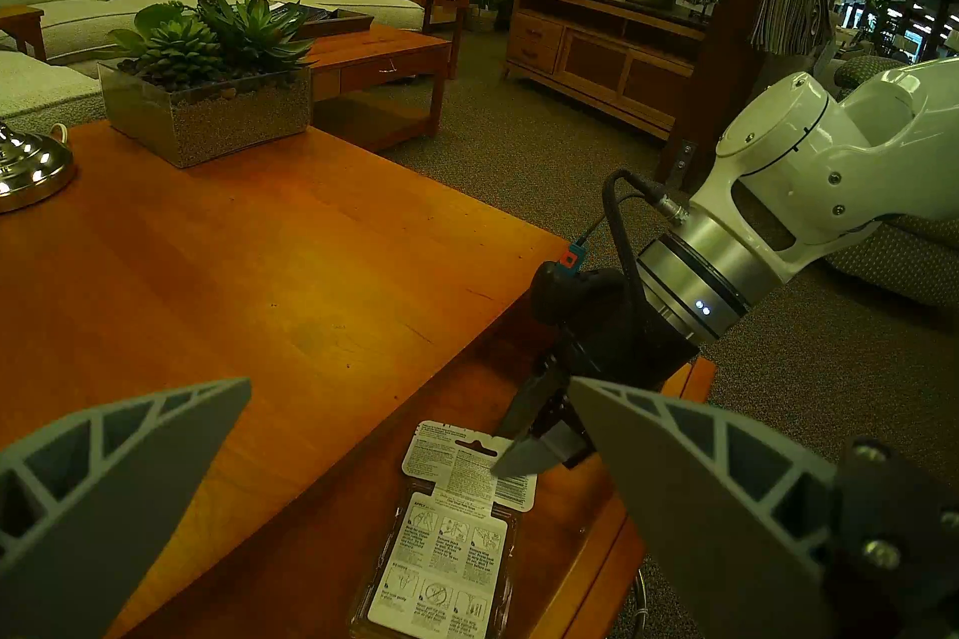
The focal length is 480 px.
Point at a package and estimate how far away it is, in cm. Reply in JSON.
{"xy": [434, 597], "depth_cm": 27.5}
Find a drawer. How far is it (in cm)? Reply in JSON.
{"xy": [536, 54], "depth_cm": 307.4}
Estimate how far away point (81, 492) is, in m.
0.061
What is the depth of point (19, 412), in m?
0.262
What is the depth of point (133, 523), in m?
0.071
